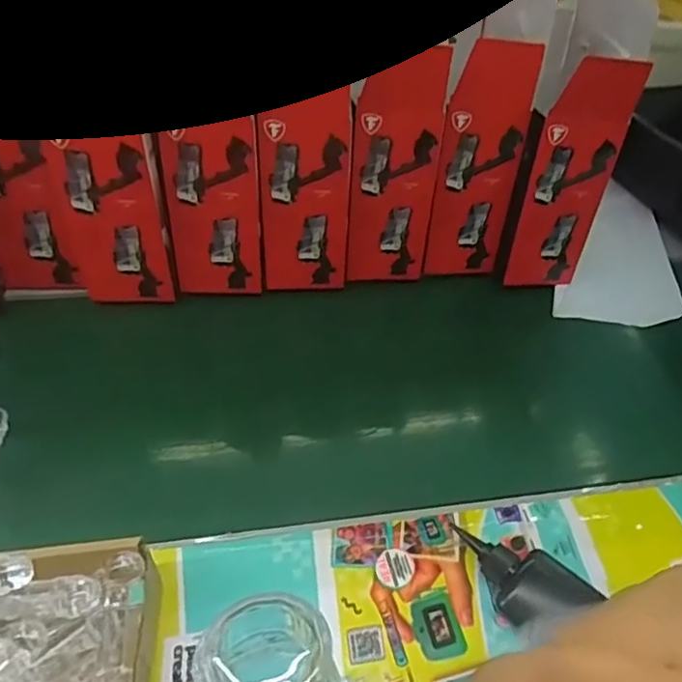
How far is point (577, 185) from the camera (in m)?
0.62
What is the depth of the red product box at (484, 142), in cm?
63.9
